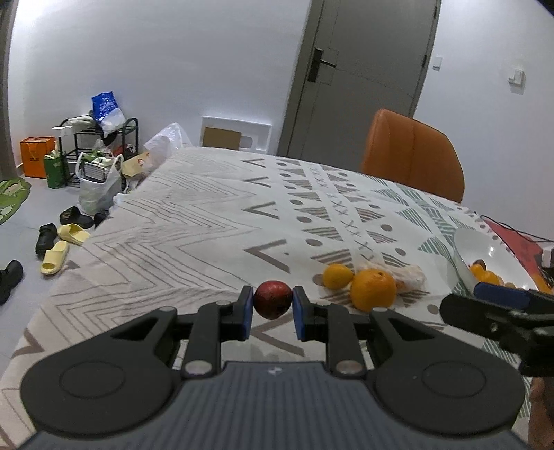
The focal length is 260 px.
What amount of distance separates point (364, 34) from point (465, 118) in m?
0.82

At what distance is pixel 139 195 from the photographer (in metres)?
0.29

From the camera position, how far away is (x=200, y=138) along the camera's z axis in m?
1.56

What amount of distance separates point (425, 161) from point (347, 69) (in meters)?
0.99

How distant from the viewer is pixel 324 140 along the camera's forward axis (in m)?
1.64

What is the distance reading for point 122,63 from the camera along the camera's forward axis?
4.040ft

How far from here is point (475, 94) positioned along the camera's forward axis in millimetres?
911

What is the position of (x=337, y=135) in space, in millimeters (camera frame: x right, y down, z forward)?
(425, -648, 1623)

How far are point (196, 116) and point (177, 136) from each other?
225 mm

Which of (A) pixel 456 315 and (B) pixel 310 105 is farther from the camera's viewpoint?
(B) pixel 310 105

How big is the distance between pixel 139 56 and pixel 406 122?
1621mm

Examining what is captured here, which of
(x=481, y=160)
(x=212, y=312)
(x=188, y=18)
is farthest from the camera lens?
(x=188, y=18)

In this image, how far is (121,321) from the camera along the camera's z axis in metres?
0.15

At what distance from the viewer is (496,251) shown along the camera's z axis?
318mm

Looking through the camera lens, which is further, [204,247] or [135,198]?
[135,198]

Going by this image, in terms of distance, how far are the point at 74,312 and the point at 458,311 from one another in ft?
0.86

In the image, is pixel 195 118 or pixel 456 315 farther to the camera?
pixel 195 118

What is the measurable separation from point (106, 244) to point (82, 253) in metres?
0.03

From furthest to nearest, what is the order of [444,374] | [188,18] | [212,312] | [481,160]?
[188,18]
[481,160]
[212,312]
[444,374]

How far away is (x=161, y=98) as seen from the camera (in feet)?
4.66

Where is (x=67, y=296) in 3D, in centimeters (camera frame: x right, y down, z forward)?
(-16.6, 5.2, 15.2)

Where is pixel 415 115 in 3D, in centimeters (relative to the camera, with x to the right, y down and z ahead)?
(100.5, -82.3, 150.5)

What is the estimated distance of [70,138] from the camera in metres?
1.41
